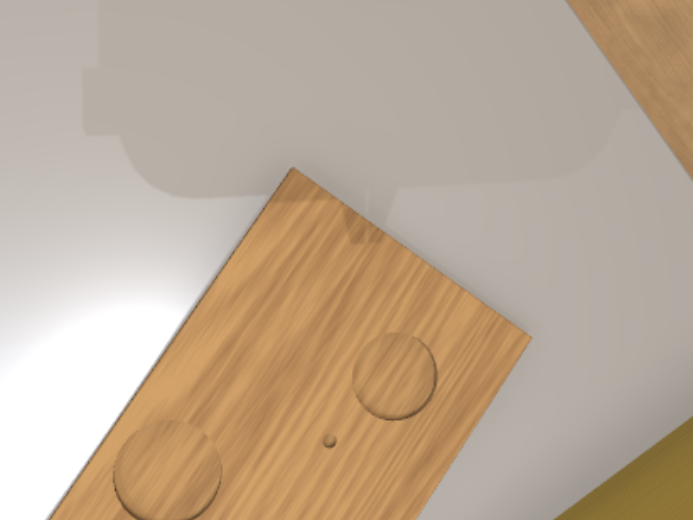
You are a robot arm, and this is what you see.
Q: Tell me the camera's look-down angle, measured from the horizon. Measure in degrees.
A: 78
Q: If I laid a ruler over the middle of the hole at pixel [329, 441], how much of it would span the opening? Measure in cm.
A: 0.6
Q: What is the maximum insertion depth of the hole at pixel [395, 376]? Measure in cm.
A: 0.5
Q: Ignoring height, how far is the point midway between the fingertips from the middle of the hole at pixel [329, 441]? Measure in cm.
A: 2.3
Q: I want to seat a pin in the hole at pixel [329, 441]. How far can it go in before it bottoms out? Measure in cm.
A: 0.4
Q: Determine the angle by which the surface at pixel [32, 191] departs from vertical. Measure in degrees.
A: 90
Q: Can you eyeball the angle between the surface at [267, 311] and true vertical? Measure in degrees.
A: 90
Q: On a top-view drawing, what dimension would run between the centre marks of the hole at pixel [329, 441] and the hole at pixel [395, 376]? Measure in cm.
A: 4.0
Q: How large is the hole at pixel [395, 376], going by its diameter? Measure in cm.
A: 3.8
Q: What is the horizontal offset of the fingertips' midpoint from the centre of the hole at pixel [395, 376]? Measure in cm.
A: 5.1
